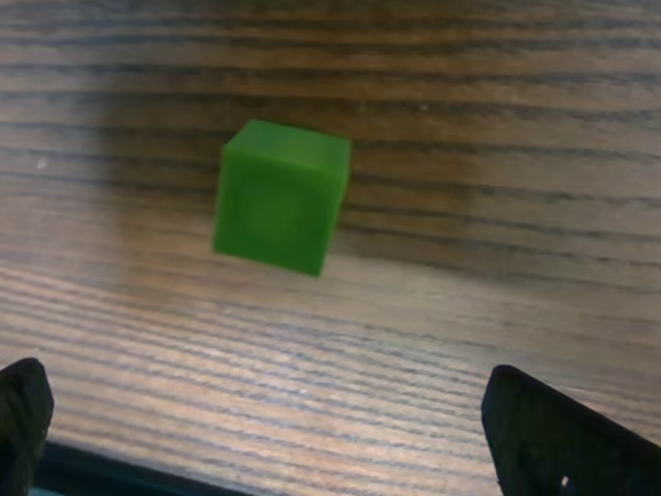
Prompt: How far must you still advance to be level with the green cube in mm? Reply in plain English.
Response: 22 millimetres more.

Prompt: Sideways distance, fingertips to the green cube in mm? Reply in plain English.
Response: 2 millimetres right, more or less.

